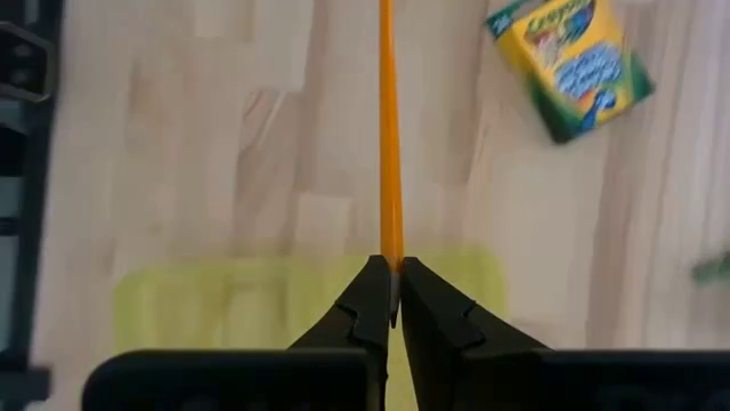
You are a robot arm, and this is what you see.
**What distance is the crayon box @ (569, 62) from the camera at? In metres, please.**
0.274 m

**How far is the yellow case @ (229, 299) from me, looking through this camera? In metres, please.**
0.294 m

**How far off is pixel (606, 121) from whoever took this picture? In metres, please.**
0.275 m

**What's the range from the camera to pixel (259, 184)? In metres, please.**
0.296 m

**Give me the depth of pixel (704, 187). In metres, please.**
0.303 m

